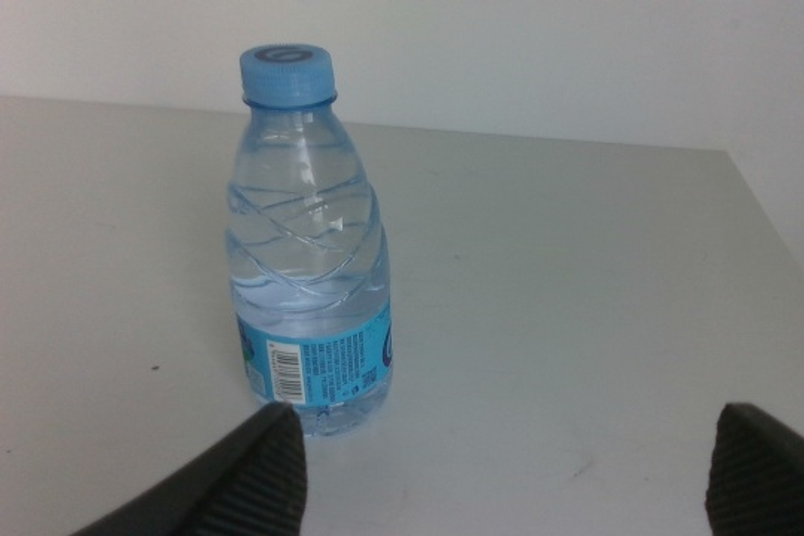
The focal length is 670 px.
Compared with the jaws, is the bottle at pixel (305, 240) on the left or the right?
left
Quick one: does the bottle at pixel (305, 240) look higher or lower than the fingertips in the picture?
higher
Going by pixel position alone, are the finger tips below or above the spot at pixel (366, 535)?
above
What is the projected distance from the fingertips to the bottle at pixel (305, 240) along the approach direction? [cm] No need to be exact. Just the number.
14
